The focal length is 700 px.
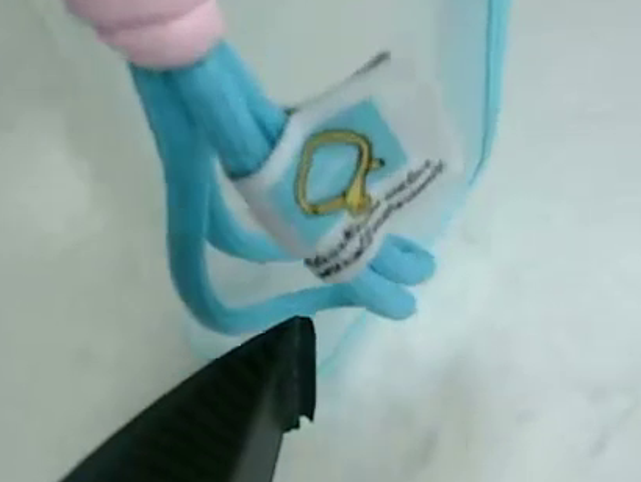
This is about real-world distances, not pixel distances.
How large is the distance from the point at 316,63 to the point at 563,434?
0.209 m

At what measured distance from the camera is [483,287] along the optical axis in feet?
0.802

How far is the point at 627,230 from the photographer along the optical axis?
25.6 centimetres

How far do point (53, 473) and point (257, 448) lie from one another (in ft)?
0.435

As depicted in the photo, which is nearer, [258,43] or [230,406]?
[230,406]

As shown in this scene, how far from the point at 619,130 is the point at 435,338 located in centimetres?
13.2

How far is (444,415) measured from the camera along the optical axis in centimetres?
21.4

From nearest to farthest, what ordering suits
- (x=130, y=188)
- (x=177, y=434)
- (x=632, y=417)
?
(x=177, y=434) < (x=632, y=417) < (x=130, y=188)

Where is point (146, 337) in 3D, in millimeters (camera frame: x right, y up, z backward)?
(-58, -32, -241)

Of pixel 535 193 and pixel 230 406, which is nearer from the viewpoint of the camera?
pixel 230 406

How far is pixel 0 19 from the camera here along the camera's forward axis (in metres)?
0.377

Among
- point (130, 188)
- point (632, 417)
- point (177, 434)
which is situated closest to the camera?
point (177, 434)

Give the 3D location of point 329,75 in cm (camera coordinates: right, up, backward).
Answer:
(0.4, 7.8, -33.2)

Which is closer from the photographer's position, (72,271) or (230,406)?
(230,406)

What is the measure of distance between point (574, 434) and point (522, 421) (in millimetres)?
15

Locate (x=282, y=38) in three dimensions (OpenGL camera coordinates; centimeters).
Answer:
(-1.9, 10.2, -35.4)

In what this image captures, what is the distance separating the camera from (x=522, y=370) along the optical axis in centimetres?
22.2

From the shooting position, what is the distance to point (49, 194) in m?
0.289

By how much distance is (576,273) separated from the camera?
24.5cm

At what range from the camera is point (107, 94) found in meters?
0.332

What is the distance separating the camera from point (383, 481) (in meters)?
0.202

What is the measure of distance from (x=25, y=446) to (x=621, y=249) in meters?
0.208

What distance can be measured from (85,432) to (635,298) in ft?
0.602
